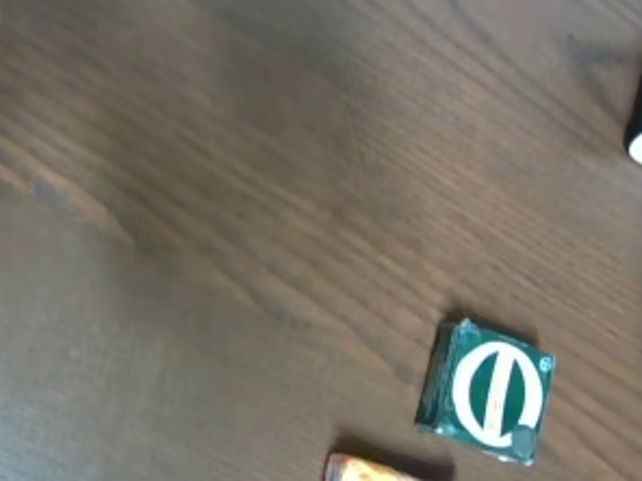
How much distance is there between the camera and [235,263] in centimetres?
38.0

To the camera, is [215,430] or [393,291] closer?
[215,430]

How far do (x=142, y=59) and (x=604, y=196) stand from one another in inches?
11.84

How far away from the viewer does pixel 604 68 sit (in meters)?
0.502

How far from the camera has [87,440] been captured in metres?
0.332

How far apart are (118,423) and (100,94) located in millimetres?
175

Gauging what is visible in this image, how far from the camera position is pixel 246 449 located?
36.2cm

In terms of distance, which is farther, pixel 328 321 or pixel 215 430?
pixel 328 321

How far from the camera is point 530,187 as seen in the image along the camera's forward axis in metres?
0.461

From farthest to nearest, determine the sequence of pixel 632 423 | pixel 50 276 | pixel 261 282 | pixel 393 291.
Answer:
pixel 632 423 > pixel 393 291 > pixel 261 282 > pixel 50 276

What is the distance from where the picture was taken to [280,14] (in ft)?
1.382

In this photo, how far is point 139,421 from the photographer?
34.4 centimetres

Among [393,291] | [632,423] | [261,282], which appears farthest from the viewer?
[632,423]

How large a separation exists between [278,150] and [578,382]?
0.228 metres

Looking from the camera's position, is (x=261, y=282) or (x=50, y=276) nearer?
(x=50, y=276)

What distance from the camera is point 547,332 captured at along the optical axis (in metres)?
0.445

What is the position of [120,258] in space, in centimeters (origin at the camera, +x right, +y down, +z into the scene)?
(-10.5, 0.9, 35.7)

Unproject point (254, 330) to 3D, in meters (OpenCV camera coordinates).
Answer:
(-0.036, 0.048, 0.376)

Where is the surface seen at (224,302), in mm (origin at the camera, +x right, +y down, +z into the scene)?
(-52, 33, 373)

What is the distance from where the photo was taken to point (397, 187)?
16.80 inches

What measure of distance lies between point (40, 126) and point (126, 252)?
80mm

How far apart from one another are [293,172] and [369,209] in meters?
0.049
